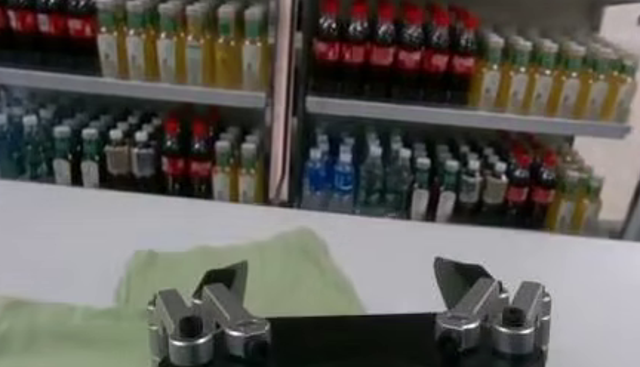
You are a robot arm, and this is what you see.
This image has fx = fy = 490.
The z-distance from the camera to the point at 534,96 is 127.4 centimetres.
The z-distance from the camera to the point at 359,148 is 145.1 centimetres.
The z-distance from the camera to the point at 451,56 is 126.8 centimetres.
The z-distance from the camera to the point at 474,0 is 149.9 centimetres.
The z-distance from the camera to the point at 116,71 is 130.3 centimetres.
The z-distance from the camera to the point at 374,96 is 129.8 centimetres.
